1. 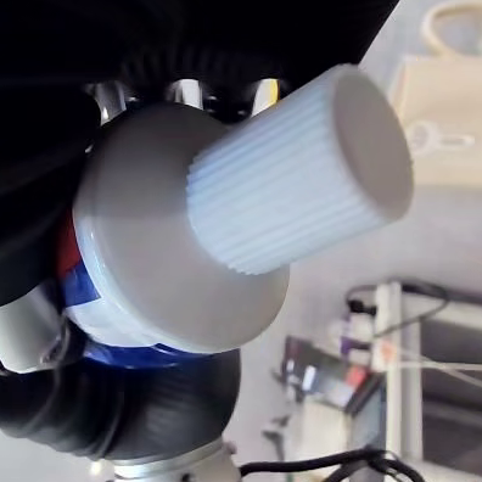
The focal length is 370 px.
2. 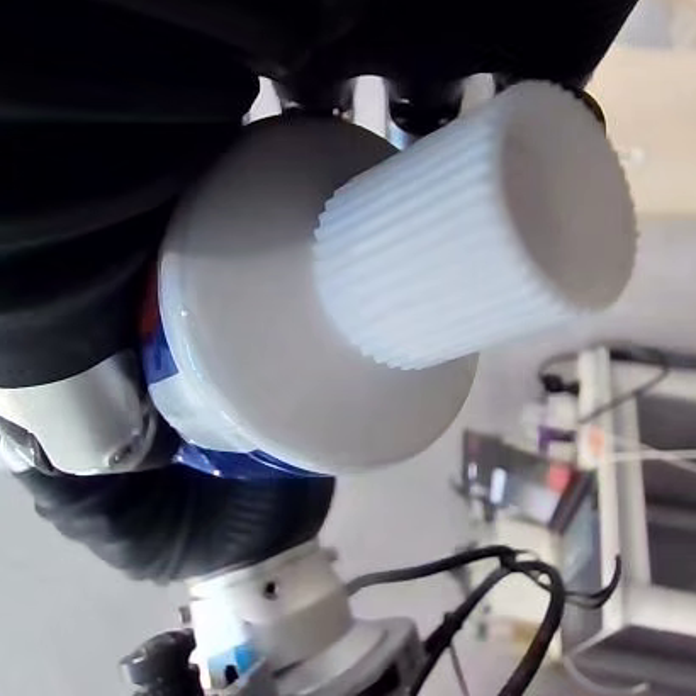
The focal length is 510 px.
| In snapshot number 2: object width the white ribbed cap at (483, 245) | 32 millimeters. |
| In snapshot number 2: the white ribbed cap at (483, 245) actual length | 50 millimeters. |
